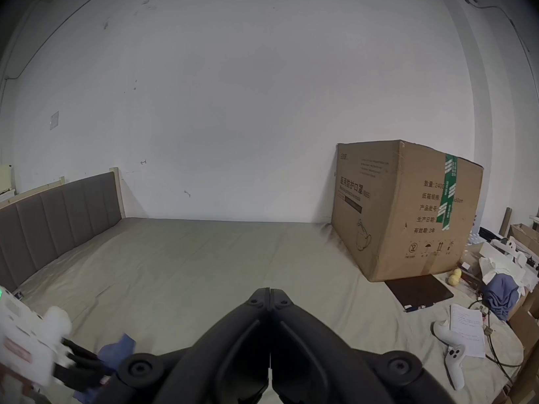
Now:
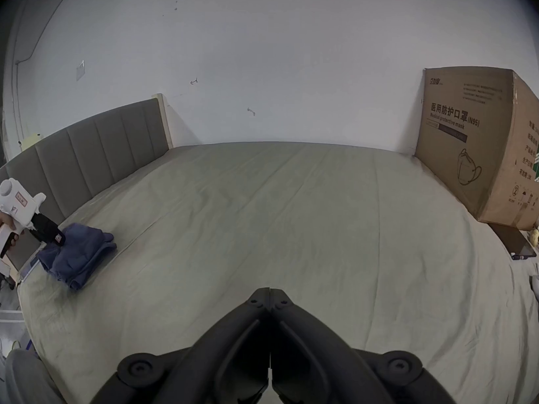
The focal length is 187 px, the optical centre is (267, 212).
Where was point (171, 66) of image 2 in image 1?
[126, 144]
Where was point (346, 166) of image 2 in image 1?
[252, 246]
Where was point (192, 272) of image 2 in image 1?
[126, 325]
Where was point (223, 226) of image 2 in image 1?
[147, 297]
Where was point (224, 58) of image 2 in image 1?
[167, 144]
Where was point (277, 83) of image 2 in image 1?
[208, 170]
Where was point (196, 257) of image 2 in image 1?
[129, 316]
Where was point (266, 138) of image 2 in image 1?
[200, 216]
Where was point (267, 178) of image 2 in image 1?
[186, 260]
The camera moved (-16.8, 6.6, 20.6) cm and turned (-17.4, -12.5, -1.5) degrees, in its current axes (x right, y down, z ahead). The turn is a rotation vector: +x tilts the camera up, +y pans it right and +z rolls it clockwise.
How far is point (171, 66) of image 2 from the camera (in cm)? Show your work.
Same point in image 1: (126, 144)
Lens distortion: too large to triangulate
Estimated depth ≈ 80.8 cm
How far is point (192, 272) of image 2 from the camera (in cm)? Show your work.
Same point in image 1: (126, 325)
Lens distortion: too large to triangulate
Estimated depth ≈ 29.4 cm
